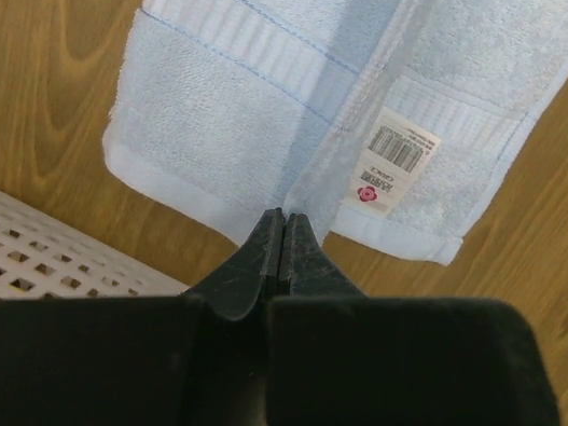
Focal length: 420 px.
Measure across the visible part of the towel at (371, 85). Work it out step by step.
True size ~ 19.1 cm
Endpoints: (119, 85), (560, 85)
Apparent size = 560 - 119 = 441 px
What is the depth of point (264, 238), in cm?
11.3
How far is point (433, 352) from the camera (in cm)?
3.1
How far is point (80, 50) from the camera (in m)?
0.19
